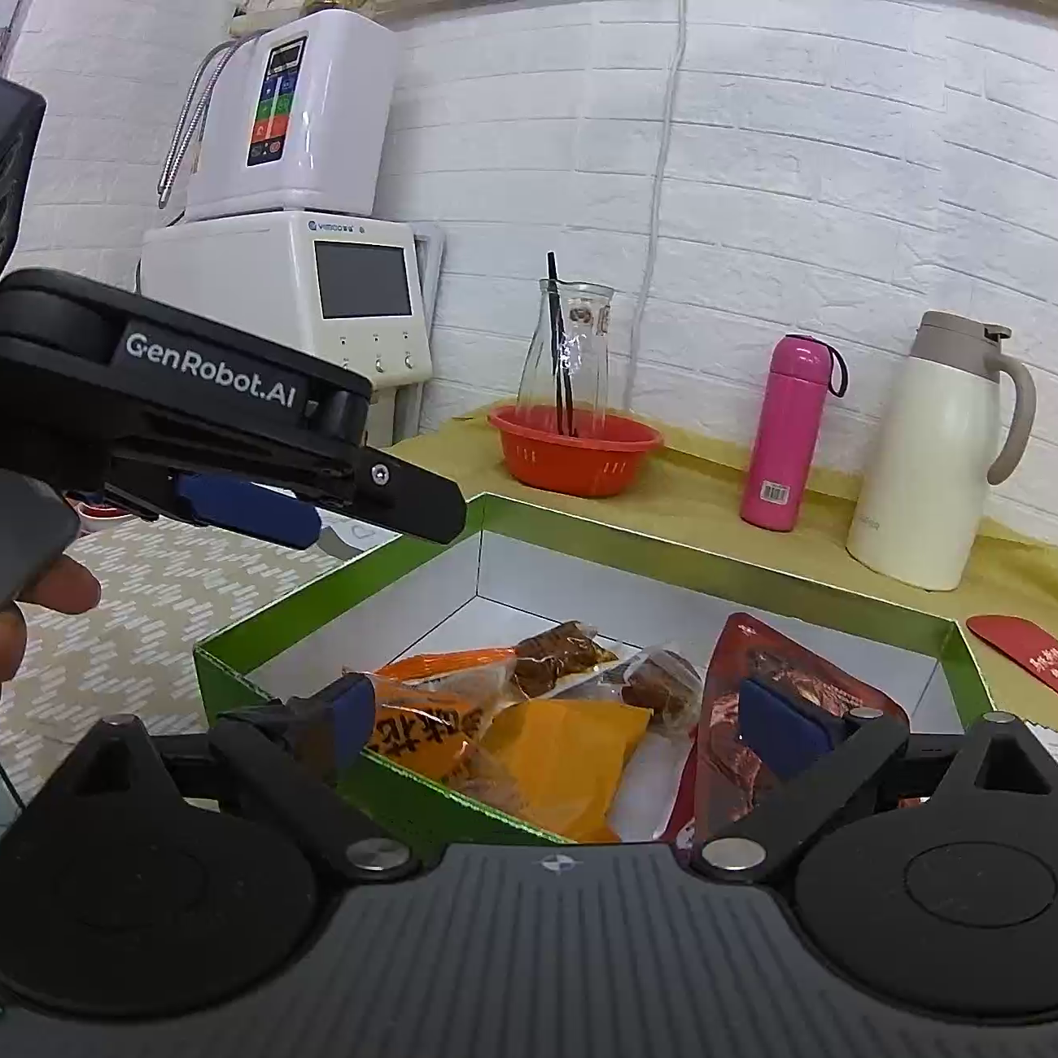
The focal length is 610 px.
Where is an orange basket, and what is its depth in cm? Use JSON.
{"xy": [541, 461], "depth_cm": 57.7}
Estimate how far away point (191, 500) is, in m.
0.182
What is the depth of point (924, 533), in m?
0.486
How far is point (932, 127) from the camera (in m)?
0.458
